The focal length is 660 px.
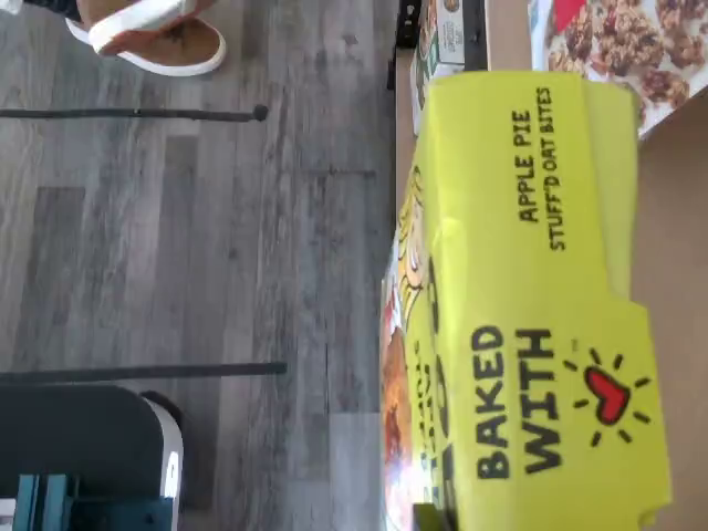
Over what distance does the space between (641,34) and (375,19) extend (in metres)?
1.071

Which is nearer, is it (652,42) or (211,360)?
(652,42)

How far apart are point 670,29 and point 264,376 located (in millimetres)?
865

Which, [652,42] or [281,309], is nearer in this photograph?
[652,42]

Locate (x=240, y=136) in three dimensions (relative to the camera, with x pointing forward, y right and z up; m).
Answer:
(1.195, -0.220, 0.252)

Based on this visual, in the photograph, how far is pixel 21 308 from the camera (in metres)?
1.079

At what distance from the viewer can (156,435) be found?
0.701 metres

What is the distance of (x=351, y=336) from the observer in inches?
42.75

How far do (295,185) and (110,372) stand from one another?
17.05 inches

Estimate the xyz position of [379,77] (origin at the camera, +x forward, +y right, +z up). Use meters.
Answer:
(1.249, 0.031, 0.373)

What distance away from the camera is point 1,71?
122.5 centimetres

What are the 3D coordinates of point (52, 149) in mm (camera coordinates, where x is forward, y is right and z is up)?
(1176, -544, 223)

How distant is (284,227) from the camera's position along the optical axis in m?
1.142

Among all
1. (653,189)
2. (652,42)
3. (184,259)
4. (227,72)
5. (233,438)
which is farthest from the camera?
(227,72)

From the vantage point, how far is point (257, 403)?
41.13 inches

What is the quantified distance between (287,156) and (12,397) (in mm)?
638

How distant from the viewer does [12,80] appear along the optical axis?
121.9cm

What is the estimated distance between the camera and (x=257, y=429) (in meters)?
1.032

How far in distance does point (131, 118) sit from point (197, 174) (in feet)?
0.545

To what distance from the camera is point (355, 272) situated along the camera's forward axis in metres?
1.122

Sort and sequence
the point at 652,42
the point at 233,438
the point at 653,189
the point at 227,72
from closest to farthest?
the point at 652,42, the point at 653,189, the point at 233,438, the point at 227,72

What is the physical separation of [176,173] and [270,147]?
170 mm

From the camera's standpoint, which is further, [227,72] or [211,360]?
[227,72]
